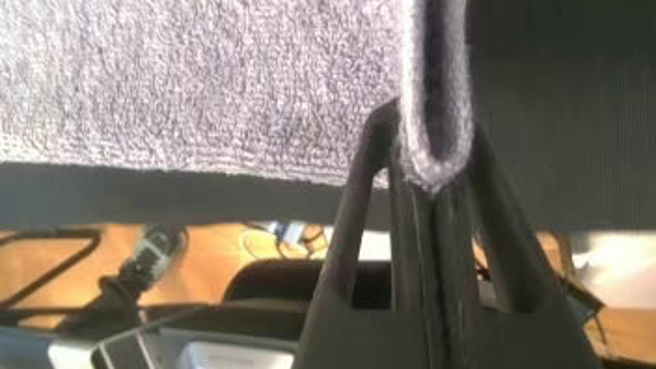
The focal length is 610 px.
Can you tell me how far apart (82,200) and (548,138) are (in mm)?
298

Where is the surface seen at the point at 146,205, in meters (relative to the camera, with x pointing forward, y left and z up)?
(0.375, 0.109, -0.012)

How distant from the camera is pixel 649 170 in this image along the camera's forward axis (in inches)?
8.64

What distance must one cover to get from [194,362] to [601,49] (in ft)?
1.180

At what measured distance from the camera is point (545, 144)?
23.3cm

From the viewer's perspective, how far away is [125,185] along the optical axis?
372 mm

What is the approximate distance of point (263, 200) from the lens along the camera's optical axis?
329mm

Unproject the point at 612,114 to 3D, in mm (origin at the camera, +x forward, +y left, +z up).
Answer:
(214, -104, 26)

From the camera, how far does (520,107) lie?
0.748ft

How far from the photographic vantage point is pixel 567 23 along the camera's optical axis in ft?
0.662

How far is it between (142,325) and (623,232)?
1.236 feet

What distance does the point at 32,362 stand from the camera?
1.753 feet

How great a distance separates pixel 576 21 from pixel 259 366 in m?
0.310

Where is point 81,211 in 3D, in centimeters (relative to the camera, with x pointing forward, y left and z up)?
(41.0, 16.1, -1.7)

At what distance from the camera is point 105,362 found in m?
0.488

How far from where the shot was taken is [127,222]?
39.6 cm
